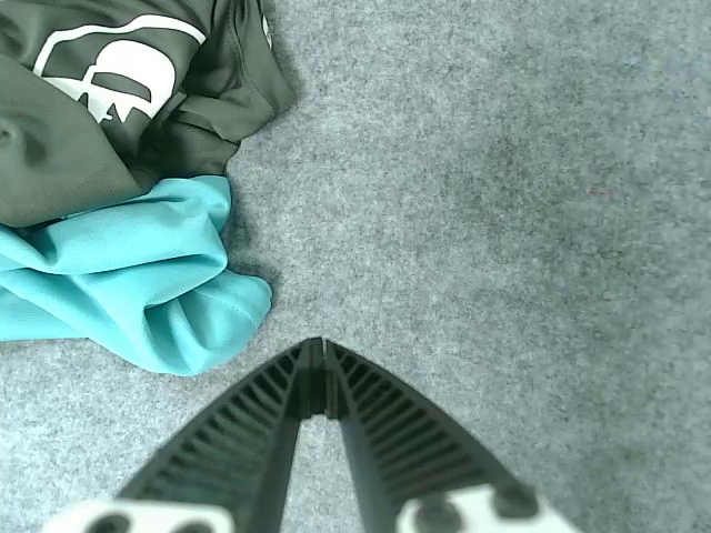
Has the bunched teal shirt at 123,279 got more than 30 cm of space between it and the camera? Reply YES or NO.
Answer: NO
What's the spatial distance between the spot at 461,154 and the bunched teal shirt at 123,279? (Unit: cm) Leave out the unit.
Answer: 18.1
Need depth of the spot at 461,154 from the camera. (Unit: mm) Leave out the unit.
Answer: 269
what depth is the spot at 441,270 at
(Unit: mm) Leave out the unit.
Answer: 269
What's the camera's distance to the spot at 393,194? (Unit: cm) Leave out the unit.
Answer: 27.2
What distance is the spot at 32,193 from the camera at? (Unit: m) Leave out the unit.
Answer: 0.225
